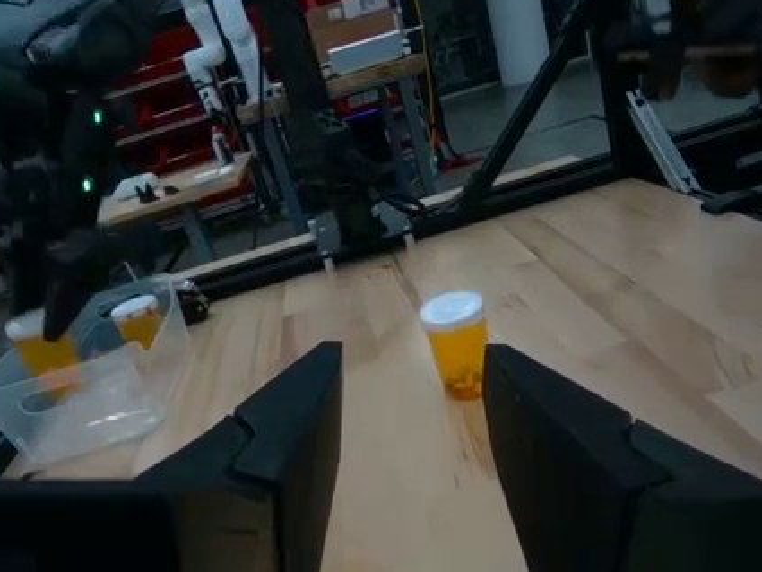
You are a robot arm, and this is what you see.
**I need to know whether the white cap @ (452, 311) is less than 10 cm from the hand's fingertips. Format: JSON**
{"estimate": false}

